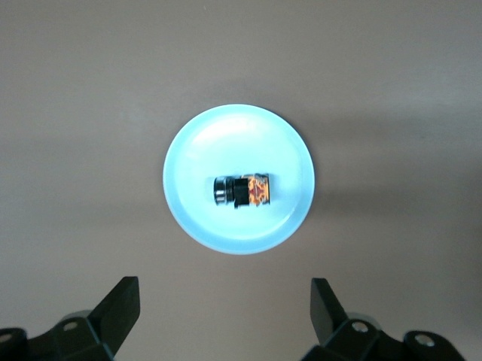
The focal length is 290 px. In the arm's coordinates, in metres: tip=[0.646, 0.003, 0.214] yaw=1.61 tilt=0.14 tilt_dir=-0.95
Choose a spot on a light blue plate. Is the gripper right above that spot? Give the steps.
Light blue plate: at (187, 150)
Going straight down, the gripper lands at: (255, 205)
Gap right in the image ~ -0.082 m
Gap up in the image ~ 0.070 m
Image right, in the arm's axes = (cos(yaw), sin(yaw)) = (cos(1.61), sin(1.61)) = (-0.039, 0.999)
Image up, in the arm's axes = (-sin(yaw), cos(yaw)) = (-0.999, -0.039)
Move = gap right * image right + gap up * image up = -0.082 * (-0.039, 0.999) + 0.070 * (-0.999, -0.039) = (-0.067, -0.085) m
Goal = tip + move = (0.646, 0.003) + (-0.067, -0.085) = (0.579, -0.082) m
Length of the move = sqrt((-0.067)**2 + (-0.085)**2) = 0.108 m
Lined up (within 0.02 m)? 0.108 >= 0.02, so no
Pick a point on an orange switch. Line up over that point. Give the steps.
Orange switch: at (242, 191)
Going straight down, the gripper lands at: (255, 205)
Gap right in the image ~ -0.012 m
Gap up in the image ~ 0.022 m
Image right, in the arm's axes = (cos(yaw), sin(yaw)) = (cos(1.61), sin(1.61)) = (-0.039, 0.999)
Image up, in the arm's axes = (-sin(yaw), cos(yaw)) = (-0.999, -0.039)
Move = gap right * image right + gap up * image up = -0.012 * (-0.039, 0.999) + 0.022 * (-0.999, -0.039) = (-0.022, -0.013) m
Goal = tip + move = (0.646, 0.003) + (-0.022, -0.013) = (0.624, -0.010) m
Length of the move = sqrt((-0.022)**2 + (-0.013)**2) = 0.026 m
Already lined up (within 0.02 m)? 0.026 >= 0.02, so no
